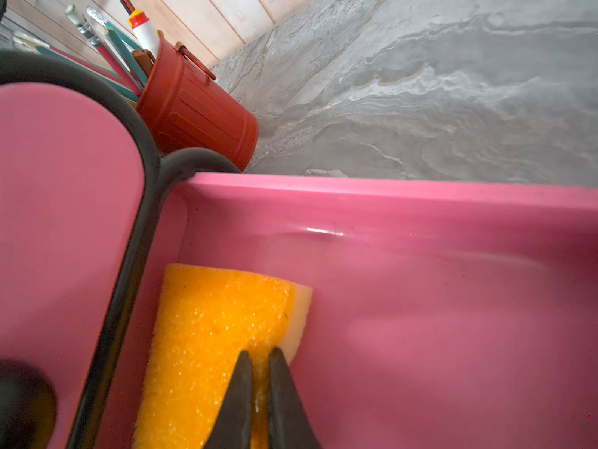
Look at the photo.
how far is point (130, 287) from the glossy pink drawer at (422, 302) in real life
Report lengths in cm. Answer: 11.3 centimeters.
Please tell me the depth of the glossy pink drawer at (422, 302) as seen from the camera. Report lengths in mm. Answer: 101 millimeters.
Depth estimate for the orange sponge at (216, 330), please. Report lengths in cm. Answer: 9.3 centimeters.
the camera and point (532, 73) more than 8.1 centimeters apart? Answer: Yes.
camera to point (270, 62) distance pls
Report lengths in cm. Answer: 29.7 centimeters.
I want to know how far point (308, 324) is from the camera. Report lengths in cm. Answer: 11.2 centimeters.
